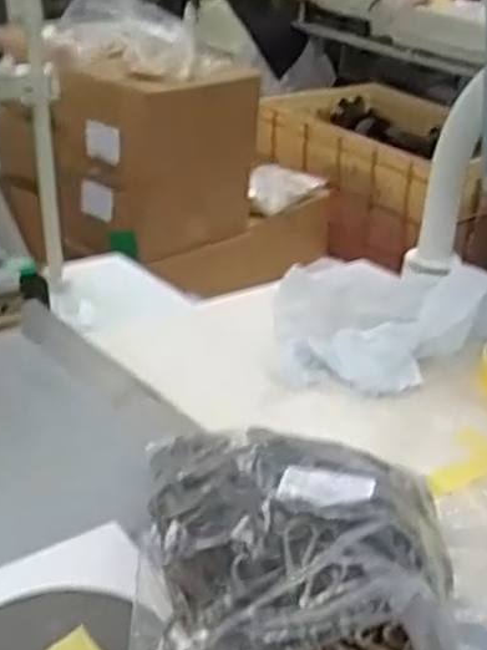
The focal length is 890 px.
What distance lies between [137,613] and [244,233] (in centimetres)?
186.6

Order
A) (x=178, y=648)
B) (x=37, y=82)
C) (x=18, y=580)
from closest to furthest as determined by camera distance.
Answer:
(x=178, y=648), (x=18, y=580), (x=37, y=82)

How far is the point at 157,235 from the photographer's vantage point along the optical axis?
6.873ft

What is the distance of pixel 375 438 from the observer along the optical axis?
0.70 m

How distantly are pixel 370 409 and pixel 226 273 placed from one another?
1584 millimetres

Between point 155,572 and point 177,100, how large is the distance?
5.303 ft

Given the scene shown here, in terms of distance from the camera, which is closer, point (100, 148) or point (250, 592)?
point (250, 592)

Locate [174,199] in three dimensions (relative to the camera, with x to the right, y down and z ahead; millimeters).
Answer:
(-153, -283, 2095)

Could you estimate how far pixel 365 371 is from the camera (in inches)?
28.30

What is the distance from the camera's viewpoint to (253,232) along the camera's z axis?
2.28 m

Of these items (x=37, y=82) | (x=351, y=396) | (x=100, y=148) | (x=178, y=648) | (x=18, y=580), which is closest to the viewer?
(x=178, y=648)

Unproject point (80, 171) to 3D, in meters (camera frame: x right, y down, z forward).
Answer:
(-0.350, -0.331, 2.023)

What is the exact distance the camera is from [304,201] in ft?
7.85

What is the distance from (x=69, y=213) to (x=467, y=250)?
1287mm

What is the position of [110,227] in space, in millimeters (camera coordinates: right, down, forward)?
(-290, -212, 2035)

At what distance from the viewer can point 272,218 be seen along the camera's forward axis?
231.8cm

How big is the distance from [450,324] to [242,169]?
1.50 metres

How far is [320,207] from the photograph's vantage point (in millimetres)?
2416

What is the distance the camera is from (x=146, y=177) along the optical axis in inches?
79.11

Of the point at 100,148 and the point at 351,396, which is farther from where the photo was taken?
the point at 100,148

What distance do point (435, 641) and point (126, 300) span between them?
759mm

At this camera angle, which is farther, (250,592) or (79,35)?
(79,35)

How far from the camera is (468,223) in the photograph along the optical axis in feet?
8.95
